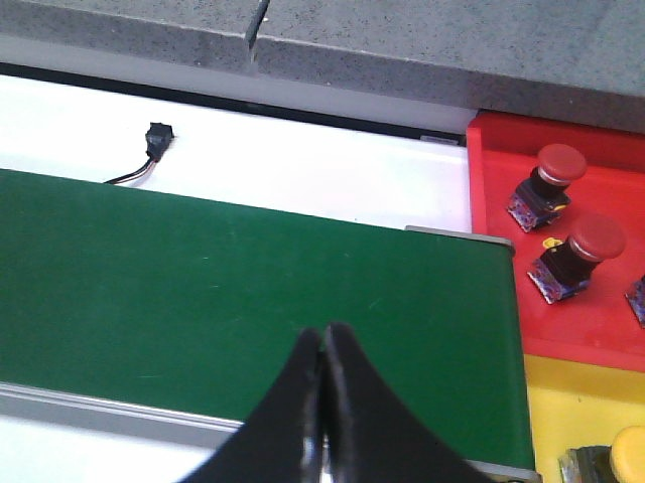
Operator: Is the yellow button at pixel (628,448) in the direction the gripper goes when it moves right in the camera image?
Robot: yes
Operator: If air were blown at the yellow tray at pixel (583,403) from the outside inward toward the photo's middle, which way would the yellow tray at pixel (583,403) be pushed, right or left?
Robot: left
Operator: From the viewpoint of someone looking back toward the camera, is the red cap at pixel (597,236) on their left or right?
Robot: left
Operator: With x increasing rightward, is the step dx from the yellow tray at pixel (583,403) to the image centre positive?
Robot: no
